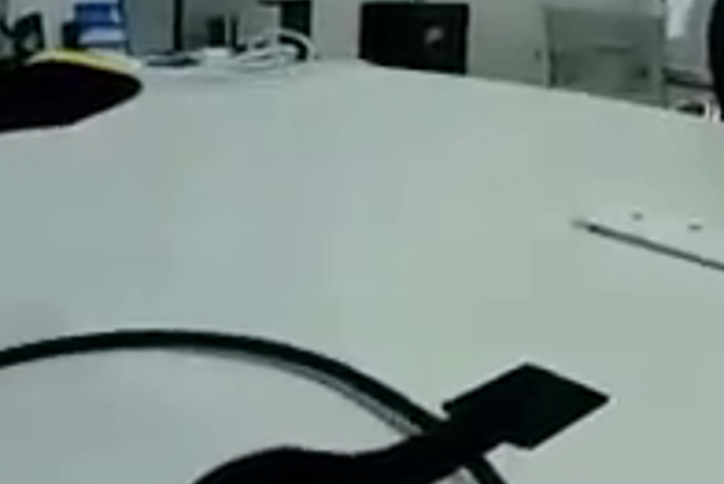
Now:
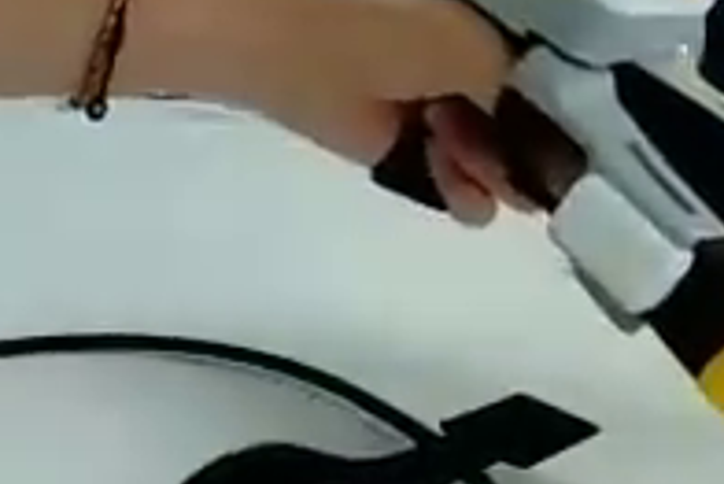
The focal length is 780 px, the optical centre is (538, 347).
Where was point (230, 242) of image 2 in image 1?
[235, 218]
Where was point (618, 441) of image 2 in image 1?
[627, 409]
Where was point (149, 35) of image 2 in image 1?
moved
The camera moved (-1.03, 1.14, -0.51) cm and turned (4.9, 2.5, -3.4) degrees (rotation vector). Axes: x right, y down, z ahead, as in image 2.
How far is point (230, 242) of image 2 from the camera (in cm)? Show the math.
In image 1: (235, 218)
Lens distortion: too large to triangulate
Depth by eye ≈ 41.0 cm
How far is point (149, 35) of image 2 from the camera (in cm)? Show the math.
In image 1: it moved, so can't triangulate
Depth by eye ≈ 19.2 cm
